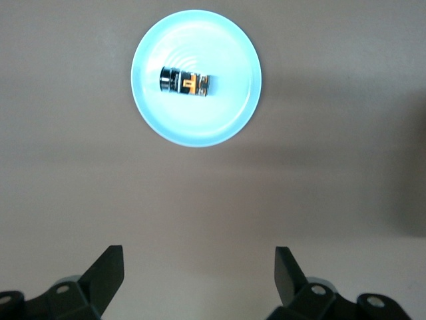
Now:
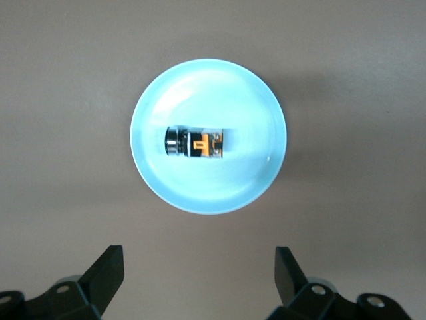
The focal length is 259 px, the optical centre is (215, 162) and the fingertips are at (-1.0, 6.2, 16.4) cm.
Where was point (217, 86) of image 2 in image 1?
[208, 36]
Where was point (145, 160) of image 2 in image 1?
[142, 94]
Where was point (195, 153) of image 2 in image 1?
[183, 90]
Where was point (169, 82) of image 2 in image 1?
[168, 28]
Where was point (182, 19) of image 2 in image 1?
out of view
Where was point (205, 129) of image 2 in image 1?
[194, 72]
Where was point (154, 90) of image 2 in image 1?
[155, 33]
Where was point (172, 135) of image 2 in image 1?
[166, 73]
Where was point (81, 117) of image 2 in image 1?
[90, 50]
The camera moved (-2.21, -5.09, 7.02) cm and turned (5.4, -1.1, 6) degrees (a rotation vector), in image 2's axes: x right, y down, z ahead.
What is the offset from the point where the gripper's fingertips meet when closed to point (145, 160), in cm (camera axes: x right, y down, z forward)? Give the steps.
In image 1: (142, 94)
Lens distortion: small
With the camera's turn undone = (142, 94) rotated by (-5.4, 1.1, -6) degrees = (143, 127)
Shift in y = 127 - 160 = -33 px
Pixels from centre = 127 - 162 = -35 px
Depth = (focal length · move down - pixels from centre · move ahead) / shift = (259 · (-5.09) - (-35) · 7.02) / (-33) = (-1318.31 - (-245.7)) / (-33) = -1072.61 / (-33) = 32.5 cm
Right of the camera = (x - centre x) · depth / focal length = (145 - 215) · 32.5 / 259 = -8.8 cm
Down from the camera = (y - centre y) · depth / focal length = (160 - 162) · 32.5 / 259 = -0.3 cm
From the fingertips = (right, down, depth) - fingertips = (-8.8, -0.3, 32.5) - (-1.0, 6.2, 16.4) = (-7.8, -6.5, 16.1) cm
Between the fingers? no
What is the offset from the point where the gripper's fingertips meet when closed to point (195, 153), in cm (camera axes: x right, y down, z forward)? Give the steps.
In image 1: (183, 90)
Lens distortion: small
With the camera's turn undone = (183, 90) rotated by (-5.4, 1.1, -6) degrees = (183, 119)
Shift in y = 119 - 153 = -34 px
Pixels from centre = 119 - 162 = -43 px
Depth = (focal length · move down - pixels from centre · move ahead) / shift = (259 · (-5.09) - (-43) · 7.02) / (-34) = (-1318.31 - (-301.86)) / (-34) = -1016.45 / (-34) = 29.9 cm
Right of the camera = (x - centre x) · depth / focal length = (195 - 215) · 29.9 / 259 = -2.3 cm
Down from the camera = (y - centre y) · depth / focal length = (153 - 162) · 29.9 / 259 = -1.0 cm
From the fingertips = (right, down, depth) - fingertips = (-2.3, -1.0, 29.9) - (-1.0, 6.2, 16.4) = (-1.3, -7.2, 13.5) cm
Between the fingers? no
